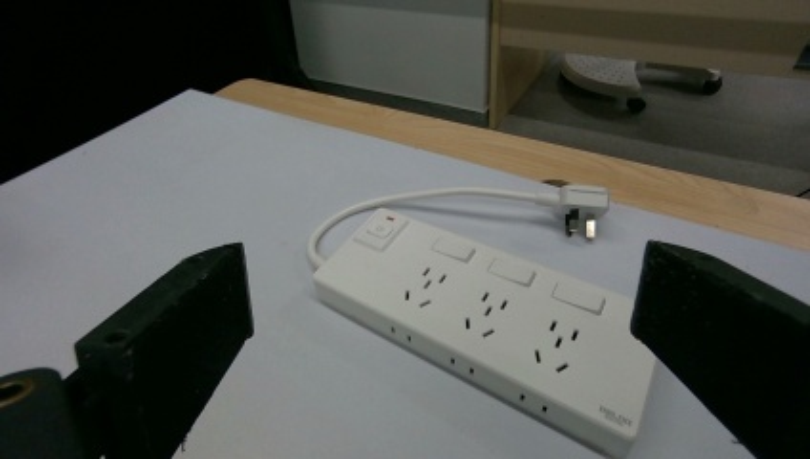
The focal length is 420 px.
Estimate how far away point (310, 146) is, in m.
0.469
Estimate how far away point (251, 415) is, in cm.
24.9
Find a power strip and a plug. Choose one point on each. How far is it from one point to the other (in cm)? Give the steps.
Power strip: at (516, 326), depth ≈ 24.8 cm
Plug: at (583, 199), depth ≈ 31.2 cm
Gap across the image ≈ 10.5 cm
Depth gap = 31.2 - 24.8 = 6.4 cm
Total distance = sqrt(gap across the image^2 + depth gap^2) = sqrt(10.5^2 + 6.4^2) = 12.3 cm
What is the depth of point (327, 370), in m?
0.266
